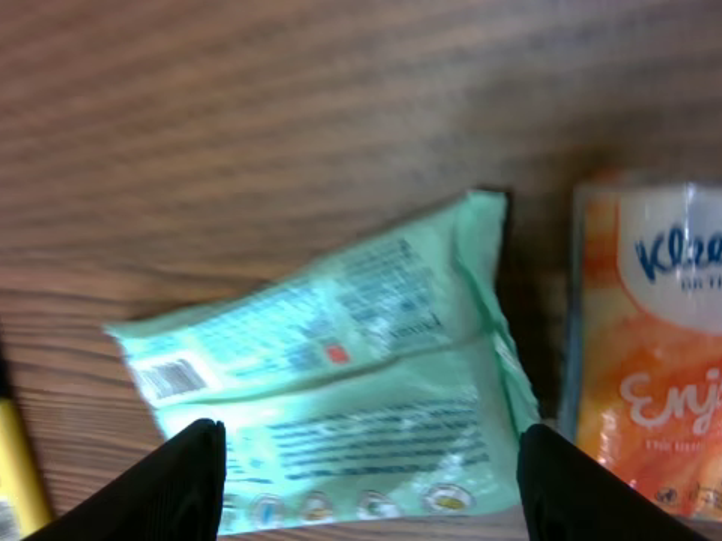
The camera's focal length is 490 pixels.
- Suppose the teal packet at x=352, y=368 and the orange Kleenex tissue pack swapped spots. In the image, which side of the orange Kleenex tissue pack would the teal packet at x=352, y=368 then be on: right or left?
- right
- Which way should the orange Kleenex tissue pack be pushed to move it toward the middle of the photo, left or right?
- left
